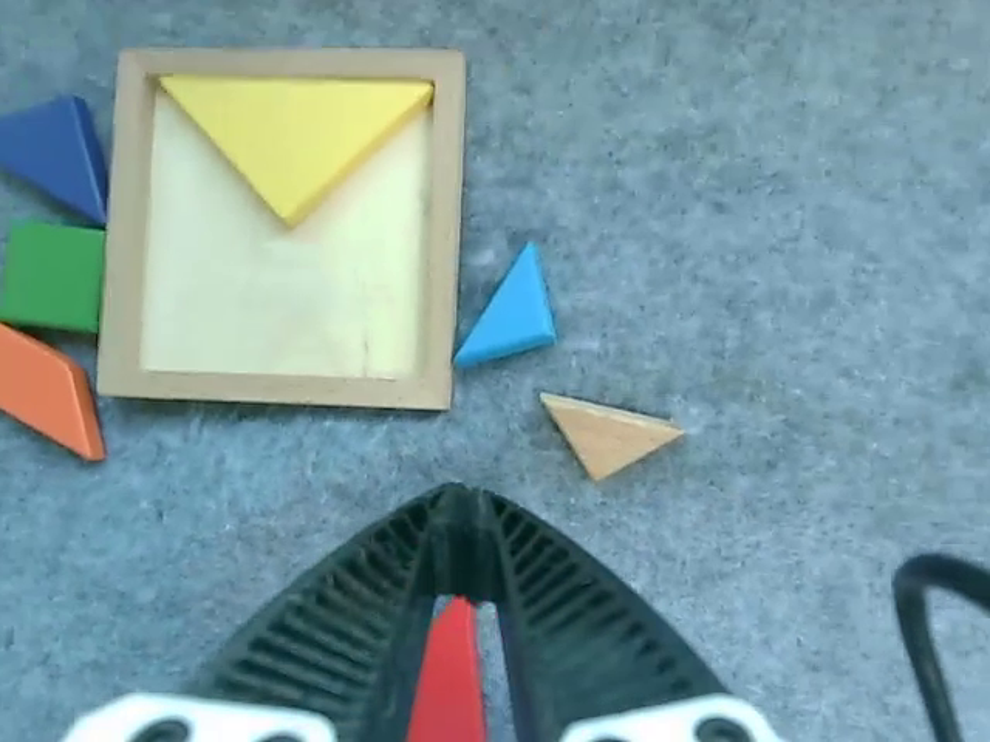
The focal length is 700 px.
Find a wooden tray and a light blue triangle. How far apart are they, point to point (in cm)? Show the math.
Wooden tray: pixel (446, 232), depth ≈ 23.2 cm
Light blue triangle: pixel (511, 314), depth ≈ 22.7 cm
Difference across the image ≈ 3.5 cm
Depth difference = 23.2 - 22.7 = 0.5 cm
Straight-line distance = √(difference across the image² + depth difference²) = √(3.5² + 0.5²) = 3.5 cm
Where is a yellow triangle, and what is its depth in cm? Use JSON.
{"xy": [291, 130], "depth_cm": 23.5}
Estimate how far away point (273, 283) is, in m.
0.24
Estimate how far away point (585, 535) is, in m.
0.23
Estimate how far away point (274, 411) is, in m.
0.24
